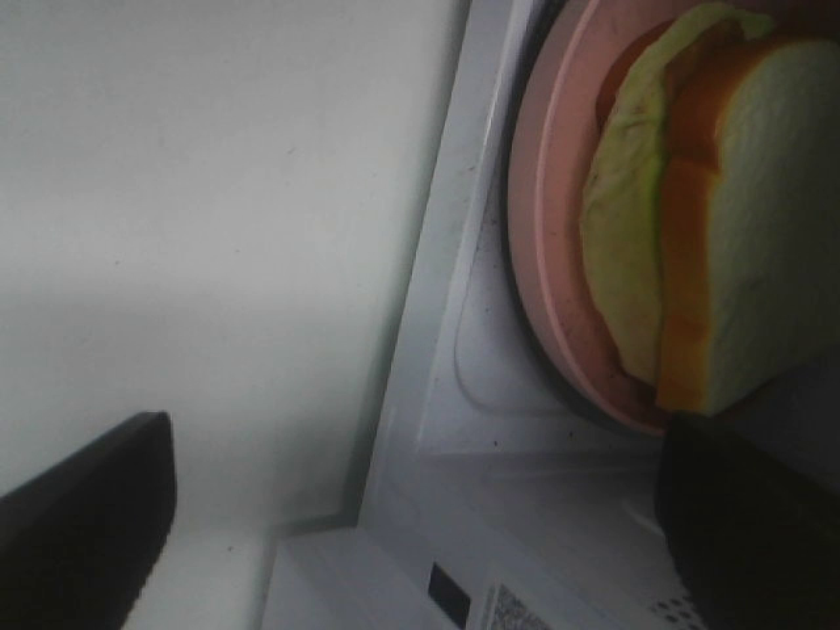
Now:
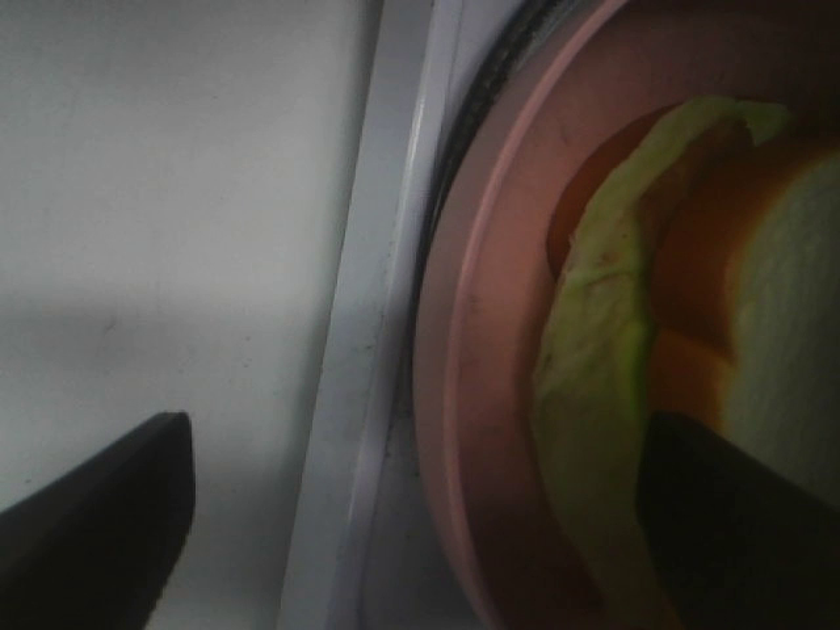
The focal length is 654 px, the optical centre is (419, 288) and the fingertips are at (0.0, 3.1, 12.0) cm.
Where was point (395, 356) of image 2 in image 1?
[488, 179]
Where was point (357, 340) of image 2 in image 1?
[461, 165]
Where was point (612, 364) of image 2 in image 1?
[637, 185]
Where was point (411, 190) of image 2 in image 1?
[508, 56]
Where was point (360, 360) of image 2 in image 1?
[463, 178]
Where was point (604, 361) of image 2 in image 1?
[632, 183]
